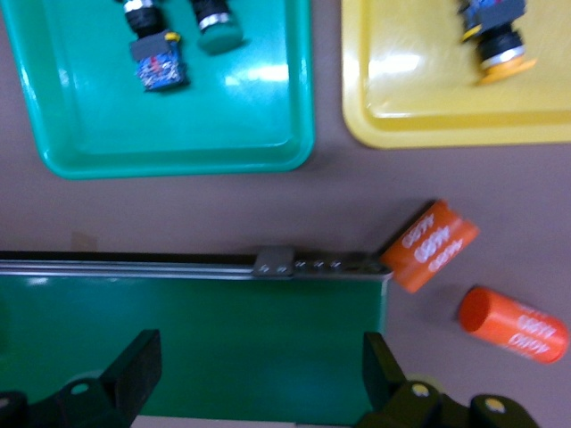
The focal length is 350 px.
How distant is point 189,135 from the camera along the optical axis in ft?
1.061

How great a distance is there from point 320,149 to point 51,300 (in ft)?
0.908

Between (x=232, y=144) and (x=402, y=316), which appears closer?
(x=232, y=144)

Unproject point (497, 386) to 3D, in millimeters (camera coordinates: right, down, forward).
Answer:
(233, 190, 379)

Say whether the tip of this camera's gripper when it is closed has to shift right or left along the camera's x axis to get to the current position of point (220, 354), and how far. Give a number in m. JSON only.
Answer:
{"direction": "left", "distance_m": 0.049}

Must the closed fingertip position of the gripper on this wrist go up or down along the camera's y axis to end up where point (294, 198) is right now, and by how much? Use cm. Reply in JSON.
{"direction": "up", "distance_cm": 7.6}

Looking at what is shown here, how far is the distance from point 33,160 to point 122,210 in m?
0.101

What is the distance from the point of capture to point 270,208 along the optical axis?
339 mm

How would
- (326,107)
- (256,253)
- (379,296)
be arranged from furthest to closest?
(256,253) → (326,107) → (379,296)

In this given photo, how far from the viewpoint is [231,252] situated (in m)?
0.356

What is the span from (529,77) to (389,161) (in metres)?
0.133

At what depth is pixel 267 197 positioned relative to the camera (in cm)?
33.6

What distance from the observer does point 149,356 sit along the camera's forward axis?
5.41 inches

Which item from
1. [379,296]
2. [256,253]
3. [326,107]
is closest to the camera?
[379,296]

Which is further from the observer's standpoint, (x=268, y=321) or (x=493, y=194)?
(x=493, y=194)

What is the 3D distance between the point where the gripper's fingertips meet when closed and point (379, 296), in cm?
14.8

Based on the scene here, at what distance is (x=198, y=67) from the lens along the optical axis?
12.05 inches

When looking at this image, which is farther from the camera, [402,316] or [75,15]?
[402,316]

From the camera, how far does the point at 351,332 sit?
11.60 inches

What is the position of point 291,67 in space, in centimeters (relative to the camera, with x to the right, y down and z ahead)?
(0.3, -12.7, 29.5)

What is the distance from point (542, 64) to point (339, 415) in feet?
1.164

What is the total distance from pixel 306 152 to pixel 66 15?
244 millimetres

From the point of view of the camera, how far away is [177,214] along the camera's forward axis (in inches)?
13.70

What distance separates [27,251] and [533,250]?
525mm

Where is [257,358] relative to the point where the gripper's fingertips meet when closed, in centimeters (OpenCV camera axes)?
(-1.6, 6.8, 14.3)

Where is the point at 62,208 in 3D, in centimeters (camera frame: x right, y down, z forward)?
(-23.4, -0.7, 35.6)

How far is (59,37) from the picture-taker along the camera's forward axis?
30.8 centimetres
